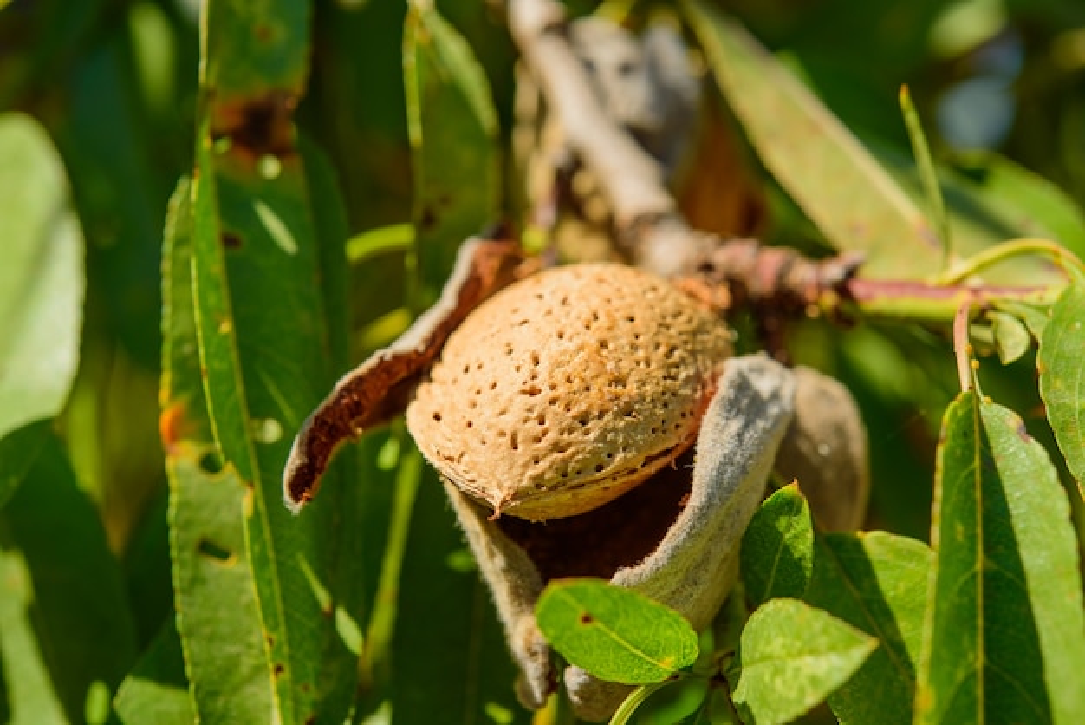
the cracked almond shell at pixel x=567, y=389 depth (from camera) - 16 centimetres
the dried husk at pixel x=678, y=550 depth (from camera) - 16 centimetres
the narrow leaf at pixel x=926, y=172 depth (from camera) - 19 centimetres
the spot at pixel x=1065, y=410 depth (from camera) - 16 centimetres
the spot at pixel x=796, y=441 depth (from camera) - 18 centimetres
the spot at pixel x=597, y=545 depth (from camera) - 17 centimetres
